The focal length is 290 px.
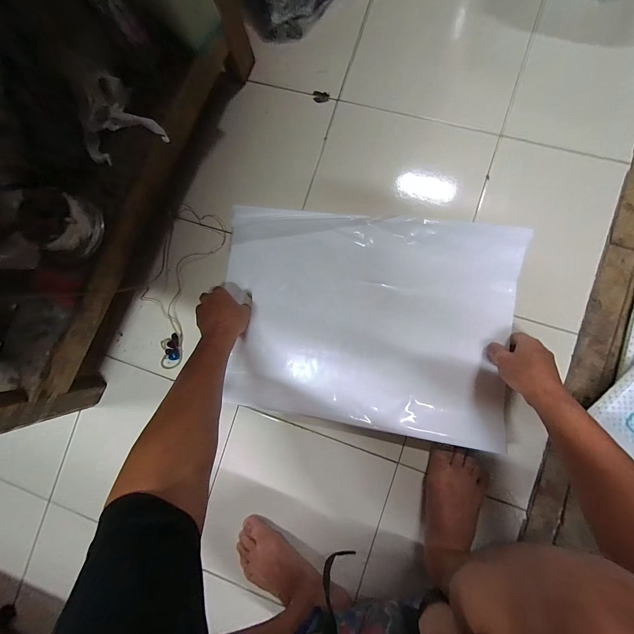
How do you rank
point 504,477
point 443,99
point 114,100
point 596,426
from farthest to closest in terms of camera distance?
point 443,99 > point 504,477 > point 114,100 > point 596,426

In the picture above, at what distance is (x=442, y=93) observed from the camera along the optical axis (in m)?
0.525

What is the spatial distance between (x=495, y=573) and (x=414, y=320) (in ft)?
1.075

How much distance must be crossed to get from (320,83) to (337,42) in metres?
0.088

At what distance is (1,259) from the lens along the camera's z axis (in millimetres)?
459

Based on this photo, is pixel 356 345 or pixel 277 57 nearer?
pixel 356 345

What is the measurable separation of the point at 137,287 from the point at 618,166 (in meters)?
0.833

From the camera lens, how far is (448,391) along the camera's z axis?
468 mm

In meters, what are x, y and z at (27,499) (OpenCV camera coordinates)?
(-0.643, 0.406, 0.645)

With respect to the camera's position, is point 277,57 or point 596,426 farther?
point 277,57

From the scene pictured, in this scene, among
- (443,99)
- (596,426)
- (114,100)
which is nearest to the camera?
(596,426)

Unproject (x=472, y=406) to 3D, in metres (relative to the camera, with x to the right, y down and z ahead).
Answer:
(0.244, 0.140, 0.454)

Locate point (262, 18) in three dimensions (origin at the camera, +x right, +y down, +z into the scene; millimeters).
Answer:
(-100, -544, 530)

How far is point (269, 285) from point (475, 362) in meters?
0.364

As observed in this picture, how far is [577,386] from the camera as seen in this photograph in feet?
1.500

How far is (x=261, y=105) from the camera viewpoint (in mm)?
559

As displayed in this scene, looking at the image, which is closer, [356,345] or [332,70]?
[356,345]

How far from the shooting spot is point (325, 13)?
0.561 metres

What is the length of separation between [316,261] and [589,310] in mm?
448

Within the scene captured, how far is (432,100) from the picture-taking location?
0.525 m

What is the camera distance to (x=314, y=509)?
20.68 inches

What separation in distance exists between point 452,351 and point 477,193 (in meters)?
0.276

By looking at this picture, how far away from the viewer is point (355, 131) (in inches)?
20.69
